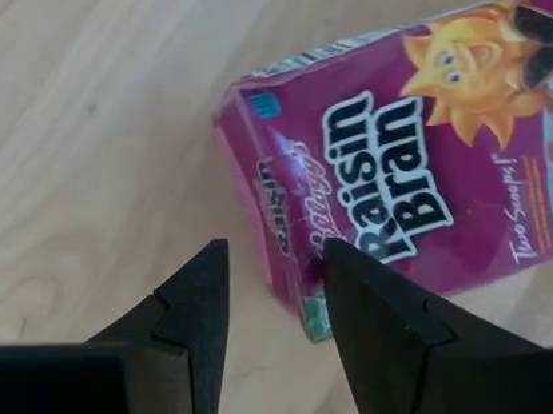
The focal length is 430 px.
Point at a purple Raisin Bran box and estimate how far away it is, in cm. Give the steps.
Position in the image: (441, 142)
Opposite edges: (416, 25), (501, 275)
Size in the image = √((501 − 416)² + (275 − 25)²) = 264 px
Actual size ≈ 7.0 cm
Depth = focal length × actual size / size in the image = 430 × 7.0 / 264 = 11.4 cm
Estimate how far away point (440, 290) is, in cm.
11.5
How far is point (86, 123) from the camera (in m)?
0.138
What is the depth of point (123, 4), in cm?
13.8
